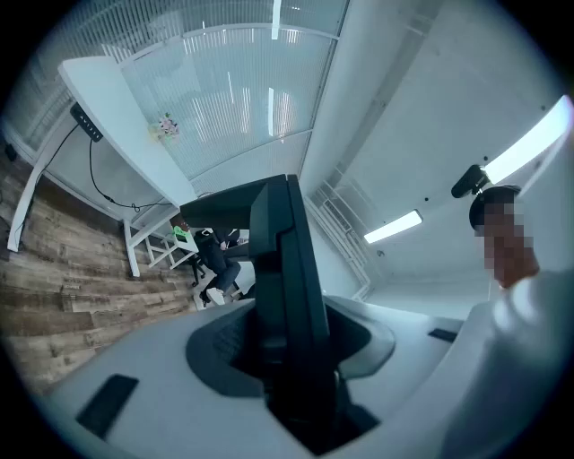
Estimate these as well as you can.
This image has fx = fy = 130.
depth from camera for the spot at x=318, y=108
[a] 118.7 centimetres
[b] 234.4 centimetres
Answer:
a
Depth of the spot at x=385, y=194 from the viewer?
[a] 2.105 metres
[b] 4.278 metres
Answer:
a
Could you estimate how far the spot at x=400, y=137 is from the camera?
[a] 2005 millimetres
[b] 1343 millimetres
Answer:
b
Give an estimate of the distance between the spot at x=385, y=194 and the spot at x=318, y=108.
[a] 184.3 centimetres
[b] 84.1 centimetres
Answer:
a
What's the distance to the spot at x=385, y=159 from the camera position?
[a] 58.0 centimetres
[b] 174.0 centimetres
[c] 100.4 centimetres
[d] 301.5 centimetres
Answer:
b
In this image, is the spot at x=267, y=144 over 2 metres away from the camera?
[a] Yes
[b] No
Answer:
b
